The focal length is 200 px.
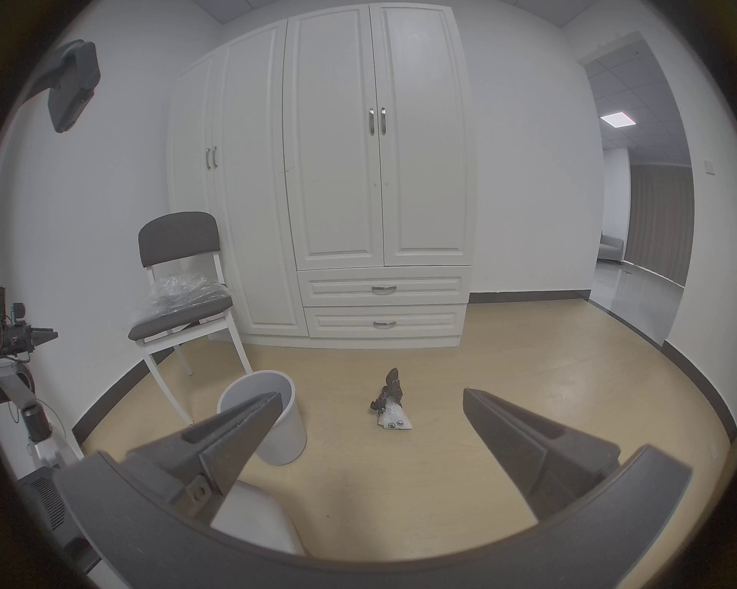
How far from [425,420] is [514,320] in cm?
104.5

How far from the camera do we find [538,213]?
3.814ft

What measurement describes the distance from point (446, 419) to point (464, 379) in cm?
23.5

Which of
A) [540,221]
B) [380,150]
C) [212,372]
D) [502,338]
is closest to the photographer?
[380,150]

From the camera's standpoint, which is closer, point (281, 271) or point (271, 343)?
point (281, 271)

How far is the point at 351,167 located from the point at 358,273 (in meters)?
0.44

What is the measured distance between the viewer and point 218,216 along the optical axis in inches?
31.33

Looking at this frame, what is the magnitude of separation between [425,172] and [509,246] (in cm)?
104.0

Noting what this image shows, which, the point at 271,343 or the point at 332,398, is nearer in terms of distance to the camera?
the point at 332,398

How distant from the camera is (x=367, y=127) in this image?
2.088 feet

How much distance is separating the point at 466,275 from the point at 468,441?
2.166 ft

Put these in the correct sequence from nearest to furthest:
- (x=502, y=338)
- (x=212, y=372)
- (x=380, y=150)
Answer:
(x=380, y=150)
(x=212, y=372)
(x=502, y=338)

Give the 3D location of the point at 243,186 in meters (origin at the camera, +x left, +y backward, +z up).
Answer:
(0.568, -0.742, 0.494)

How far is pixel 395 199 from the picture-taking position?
2.449ft

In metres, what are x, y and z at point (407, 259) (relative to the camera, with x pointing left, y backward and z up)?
(-0.168, -0.834, 0.152)

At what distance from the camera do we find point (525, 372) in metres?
0.75

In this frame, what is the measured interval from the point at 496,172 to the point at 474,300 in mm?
980

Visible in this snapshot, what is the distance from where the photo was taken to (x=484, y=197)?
118.7 centimetres

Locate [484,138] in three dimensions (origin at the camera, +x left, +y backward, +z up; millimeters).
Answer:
(-793, -1026, 1075)

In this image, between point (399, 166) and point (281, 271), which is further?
point (281, 271)

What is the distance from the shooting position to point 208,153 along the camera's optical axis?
671 millimetres

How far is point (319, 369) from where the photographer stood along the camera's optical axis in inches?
35.48

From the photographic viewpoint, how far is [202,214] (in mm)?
709
